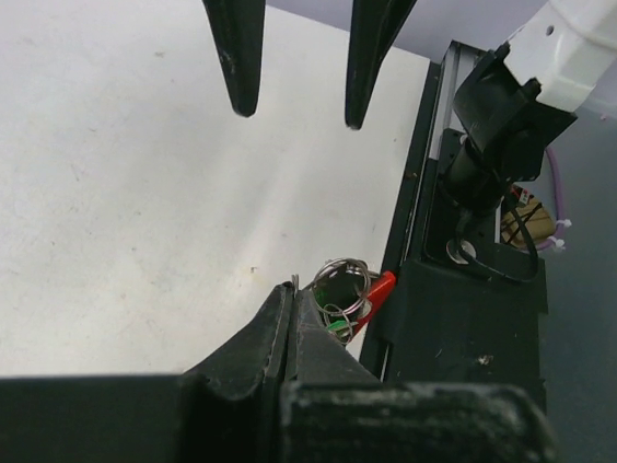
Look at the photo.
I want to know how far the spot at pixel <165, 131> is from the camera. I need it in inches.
about 17.6 in
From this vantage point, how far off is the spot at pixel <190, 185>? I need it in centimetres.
about 41.2 cm
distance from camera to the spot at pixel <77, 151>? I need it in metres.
about 0.413 m
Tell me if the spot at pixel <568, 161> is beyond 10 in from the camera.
yes
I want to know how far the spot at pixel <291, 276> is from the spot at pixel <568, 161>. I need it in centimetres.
about 40.1 cm
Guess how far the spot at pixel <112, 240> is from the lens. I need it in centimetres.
about 36.3 cm
